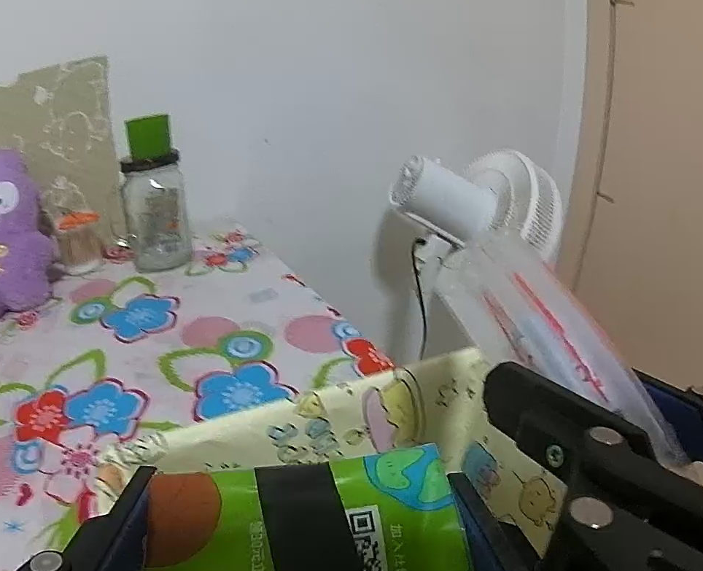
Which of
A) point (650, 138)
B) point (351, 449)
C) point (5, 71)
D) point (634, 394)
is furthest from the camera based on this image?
point (650, 138)

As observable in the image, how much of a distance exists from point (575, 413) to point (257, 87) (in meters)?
0.650

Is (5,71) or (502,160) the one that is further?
(502,160)

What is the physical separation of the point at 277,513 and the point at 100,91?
611mm

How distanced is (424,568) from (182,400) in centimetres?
27.4

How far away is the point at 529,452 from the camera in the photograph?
3.72 inches

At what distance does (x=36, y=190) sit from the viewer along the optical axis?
1.491 feet

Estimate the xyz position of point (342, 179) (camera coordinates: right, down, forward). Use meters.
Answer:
(-0.013, -0.185, 0.764)

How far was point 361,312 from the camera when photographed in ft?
2.993

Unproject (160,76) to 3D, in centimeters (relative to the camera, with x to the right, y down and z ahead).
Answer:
(-25.1, -30.2, 53.8)

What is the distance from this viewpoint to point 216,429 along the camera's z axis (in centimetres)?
16.2

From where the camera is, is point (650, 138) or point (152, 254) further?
point (650, 138)

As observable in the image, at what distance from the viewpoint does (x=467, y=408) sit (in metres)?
0.226

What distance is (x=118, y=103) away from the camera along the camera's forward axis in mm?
521

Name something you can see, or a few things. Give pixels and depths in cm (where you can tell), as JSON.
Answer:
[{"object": "flowered table", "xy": [149, 373], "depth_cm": 33.8}, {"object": "green tissue pack", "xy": [309, 569], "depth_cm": 7.6}, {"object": "clear packet", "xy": [550, 321]}, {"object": "green lid", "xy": [149, 138], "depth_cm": 44.7}, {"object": "pale yellow cartoon-print fabric box", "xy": [353, 409], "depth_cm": 18.9}, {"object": "small orange-capped jar", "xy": [79, 241], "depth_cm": 48.8}]

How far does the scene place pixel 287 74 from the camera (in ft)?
2.087

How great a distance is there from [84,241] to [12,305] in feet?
0.413

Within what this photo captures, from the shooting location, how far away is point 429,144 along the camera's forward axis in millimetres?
831
